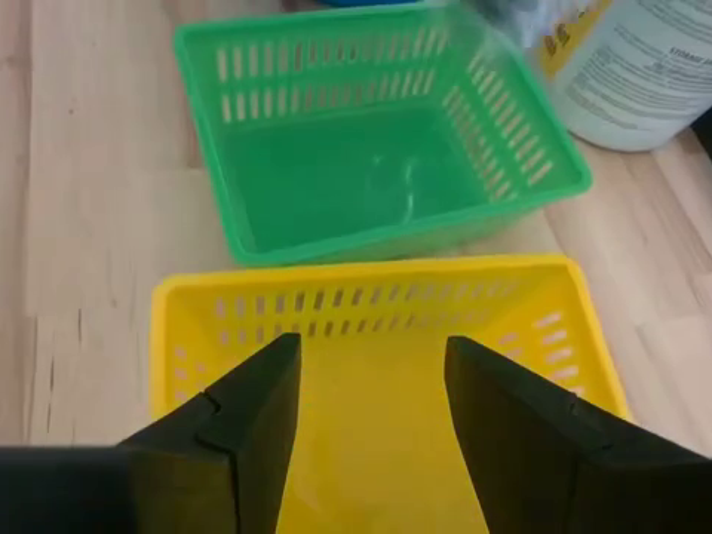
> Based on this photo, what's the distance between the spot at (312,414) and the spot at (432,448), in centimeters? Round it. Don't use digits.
Five centimetres.
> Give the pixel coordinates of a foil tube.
No foil tube visible.
